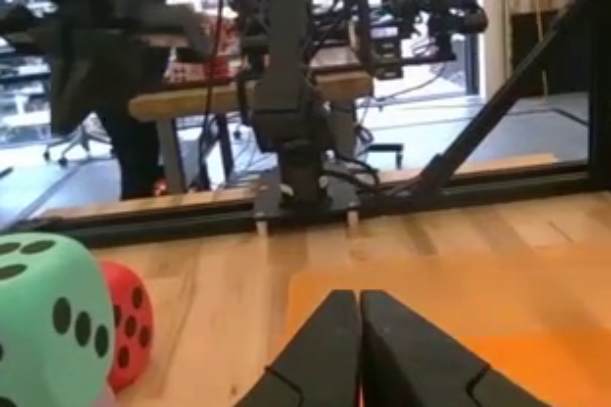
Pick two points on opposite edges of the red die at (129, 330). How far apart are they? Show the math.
Real span ≈ 8.6 cm
Opposite edges: (126, 267), (132, 383)
Span in the image = √((132 - 126)² + (383 - 267)²) = 116 px
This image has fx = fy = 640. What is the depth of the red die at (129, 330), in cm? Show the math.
Depth = focal length · real span / span in the image = 640 · 8.6 / 116 = 47.4 cm
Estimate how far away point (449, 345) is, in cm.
8.0
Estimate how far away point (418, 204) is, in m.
0.755
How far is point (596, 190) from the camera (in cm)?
75.1
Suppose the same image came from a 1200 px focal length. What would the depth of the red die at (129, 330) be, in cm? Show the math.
Depth = focal length · real span / span in the image = 1200 · 8.6 / 116 = 89.0 cm
